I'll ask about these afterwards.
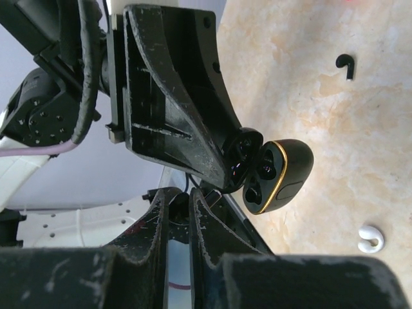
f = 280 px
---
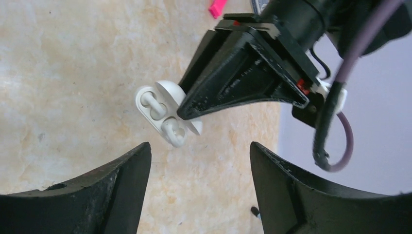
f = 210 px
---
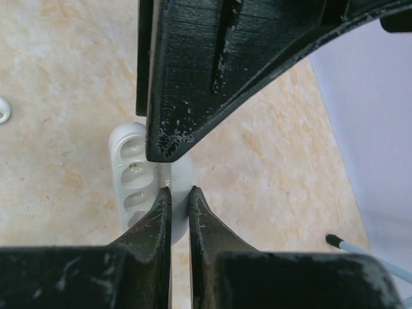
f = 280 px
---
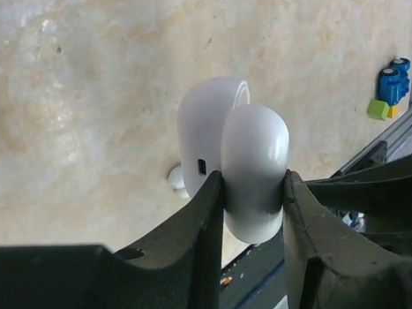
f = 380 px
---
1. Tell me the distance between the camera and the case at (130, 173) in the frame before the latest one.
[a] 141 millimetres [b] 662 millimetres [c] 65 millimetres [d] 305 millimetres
[a]
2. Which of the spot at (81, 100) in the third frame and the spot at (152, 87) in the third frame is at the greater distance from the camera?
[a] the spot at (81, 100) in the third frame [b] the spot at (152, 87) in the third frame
[a]
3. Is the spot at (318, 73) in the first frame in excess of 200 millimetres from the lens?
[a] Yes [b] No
[a]
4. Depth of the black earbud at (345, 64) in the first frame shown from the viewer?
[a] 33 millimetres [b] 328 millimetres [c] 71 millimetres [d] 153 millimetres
[b]
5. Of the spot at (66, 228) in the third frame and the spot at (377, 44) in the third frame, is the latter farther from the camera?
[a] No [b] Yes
[b]
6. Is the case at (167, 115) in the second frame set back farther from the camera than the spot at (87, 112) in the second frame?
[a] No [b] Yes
[a]
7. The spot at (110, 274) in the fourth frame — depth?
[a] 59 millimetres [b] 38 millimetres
[b]
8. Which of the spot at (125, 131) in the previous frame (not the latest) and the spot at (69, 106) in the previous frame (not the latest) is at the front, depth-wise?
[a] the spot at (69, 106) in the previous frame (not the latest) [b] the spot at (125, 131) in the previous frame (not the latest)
[b]
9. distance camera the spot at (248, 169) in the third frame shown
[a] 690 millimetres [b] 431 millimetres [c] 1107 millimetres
[b]
